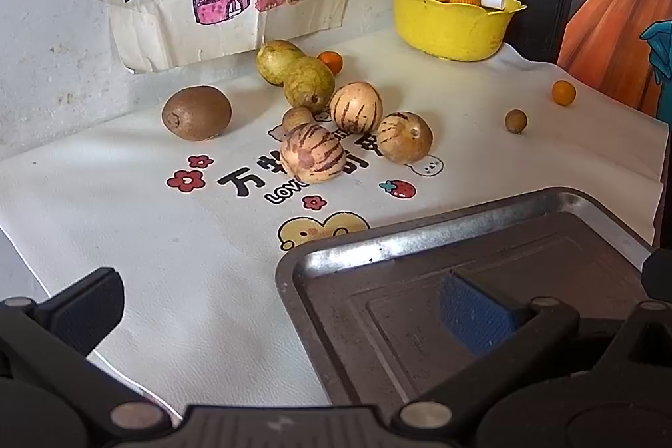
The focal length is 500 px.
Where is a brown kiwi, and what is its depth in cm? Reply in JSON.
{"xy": [196, 113], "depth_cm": 43.3}
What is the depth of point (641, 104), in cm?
78.6
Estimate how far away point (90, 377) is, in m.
0.070
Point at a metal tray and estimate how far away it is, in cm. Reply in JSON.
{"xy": [359, 296], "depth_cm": 30.8}
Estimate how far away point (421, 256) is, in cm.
34.0
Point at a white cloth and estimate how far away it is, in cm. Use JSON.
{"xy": [204, 332], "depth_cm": 27.5}
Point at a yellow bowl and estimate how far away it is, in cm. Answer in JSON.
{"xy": [455, 32], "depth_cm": 62.9}
